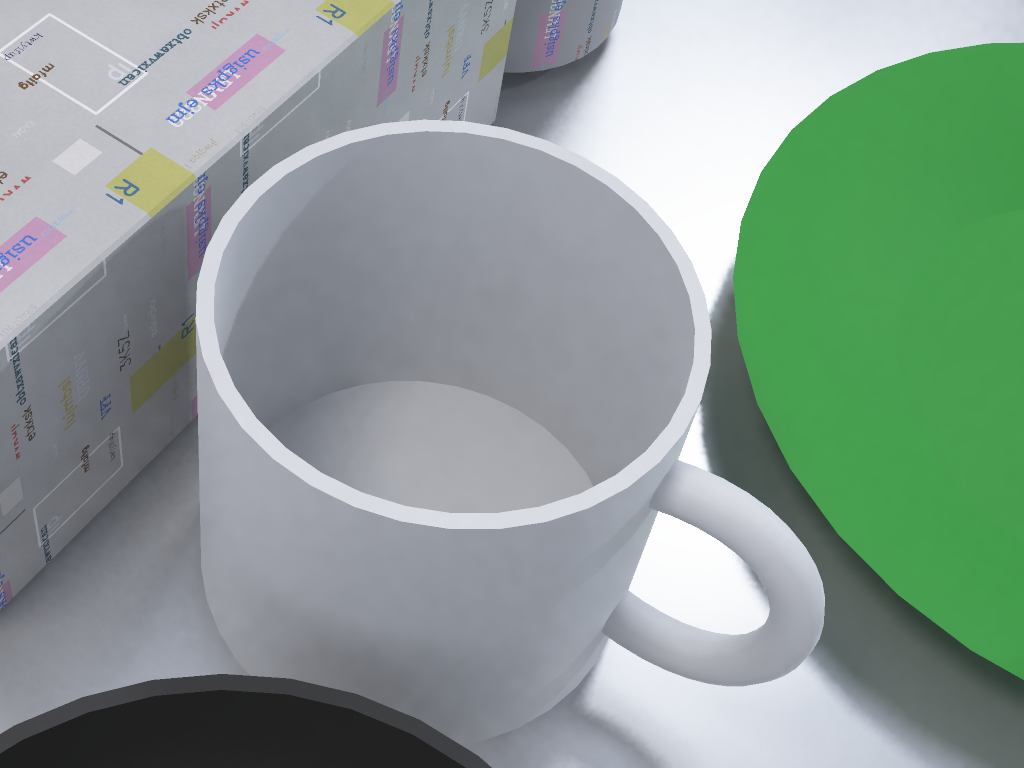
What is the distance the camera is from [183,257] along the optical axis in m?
0.336

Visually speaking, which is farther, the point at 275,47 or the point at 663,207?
the point at 663,207

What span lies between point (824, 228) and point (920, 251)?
2.9cm

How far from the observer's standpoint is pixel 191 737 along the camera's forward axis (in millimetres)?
301

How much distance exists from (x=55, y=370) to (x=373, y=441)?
0.086 m

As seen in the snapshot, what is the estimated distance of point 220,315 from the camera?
1.030 ft

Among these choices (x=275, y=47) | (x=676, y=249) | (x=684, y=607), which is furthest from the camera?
(x=684, y=607)

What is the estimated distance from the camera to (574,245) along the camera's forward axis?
0.342 meters

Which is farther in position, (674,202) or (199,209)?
(674,202)

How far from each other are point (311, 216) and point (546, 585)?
0.087 m

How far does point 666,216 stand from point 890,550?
11.4 cm

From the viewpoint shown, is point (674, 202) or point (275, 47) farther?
point (674, 202)

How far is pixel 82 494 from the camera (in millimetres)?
354

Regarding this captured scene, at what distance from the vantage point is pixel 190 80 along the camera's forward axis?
33.6cm

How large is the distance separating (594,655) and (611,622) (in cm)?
1.6

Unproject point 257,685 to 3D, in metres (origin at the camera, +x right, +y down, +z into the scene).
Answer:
(-0.043, 0.051, 0.296)

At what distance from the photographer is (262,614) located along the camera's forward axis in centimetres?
32.4

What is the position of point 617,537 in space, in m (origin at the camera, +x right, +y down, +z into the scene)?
(0.018, 0.027, 0.302)

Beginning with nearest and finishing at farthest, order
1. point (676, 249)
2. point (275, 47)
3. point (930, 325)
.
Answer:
point (676, 249) → point (275, 47) → point (930, 325)

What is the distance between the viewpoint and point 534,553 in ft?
0.943

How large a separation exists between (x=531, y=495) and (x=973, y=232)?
145 millimetres

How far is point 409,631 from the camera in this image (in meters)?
0.305

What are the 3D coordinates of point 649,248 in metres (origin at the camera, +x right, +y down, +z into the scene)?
(0.026, -0.025, 0.324)
